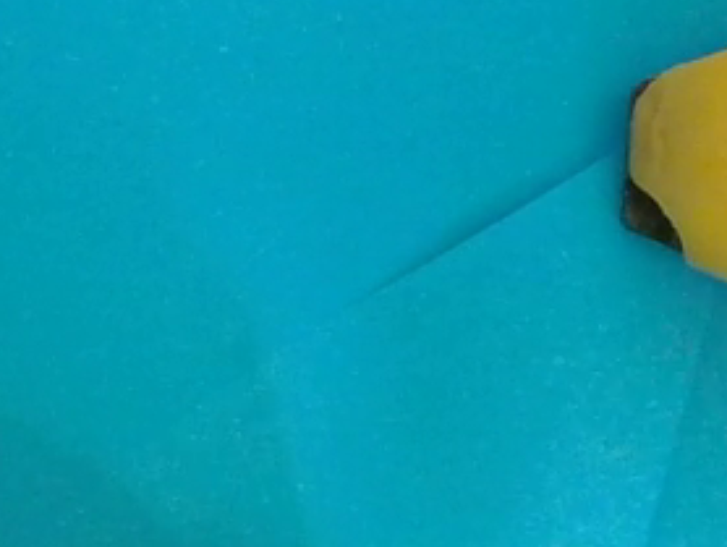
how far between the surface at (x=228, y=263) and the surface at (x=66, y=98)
2.0 cm
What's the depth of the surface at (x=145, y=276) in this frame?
8.6 cm
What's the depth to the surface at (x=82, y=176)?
8.3 cm
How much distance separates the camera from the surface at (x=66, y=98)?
8.2 cm
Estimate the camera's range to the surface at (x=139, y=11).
8.6 cm
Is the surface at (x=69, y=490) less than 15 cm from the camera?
Yes
